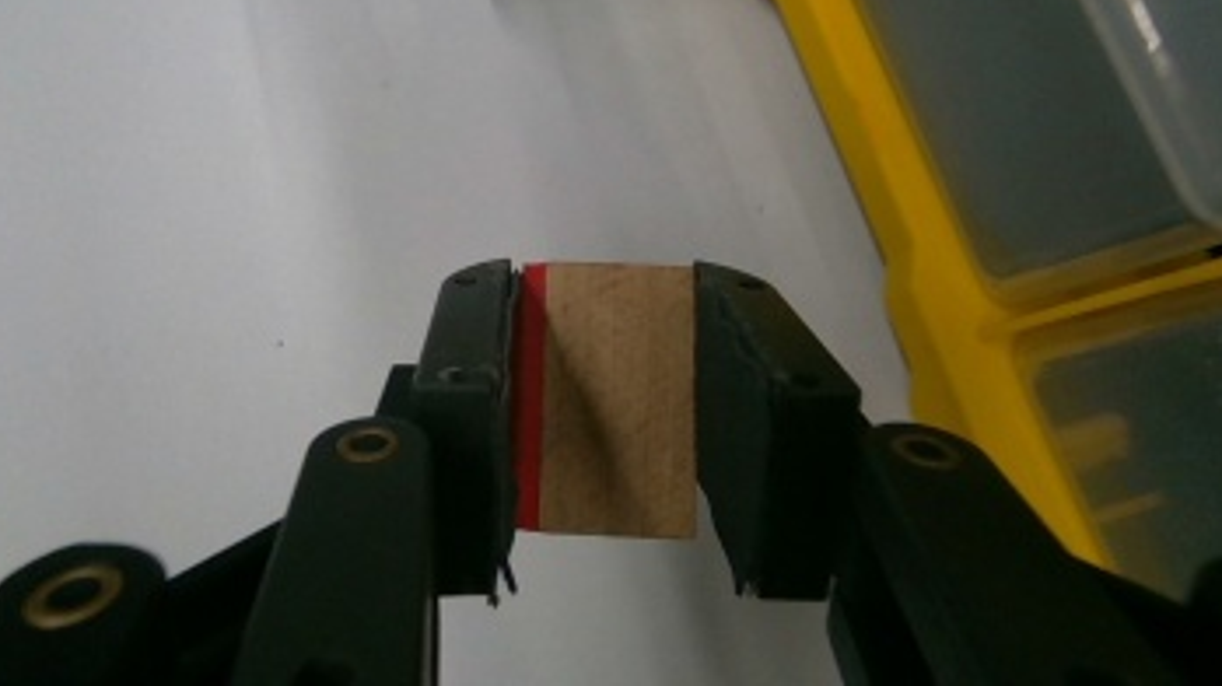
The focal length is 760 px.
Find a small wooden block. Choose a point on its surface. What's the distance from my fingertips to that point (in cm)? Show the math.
Where the fingertips would meet: pixel (584, 310), depth ~ 11.2 cm
Small wooden block: pixel (603, 348), depth ~ 8.3 cm
Forward = object depth - fingertip depth = 8.3 - 11.2 = -2.9 cm
Right of the fingertips ~ 0.0 cm
Down from the fingertips ~ 0.2 cm
Distance = sqrt(forward**2 + right**2 + down**2) = sqrt((-2.9)**2 + 0.0**2 + 0.2**2) = 2.9 cm
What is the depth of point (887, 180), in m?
0.177
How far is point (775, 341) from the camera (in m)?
0.073
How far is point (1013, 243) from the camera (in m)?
0.156
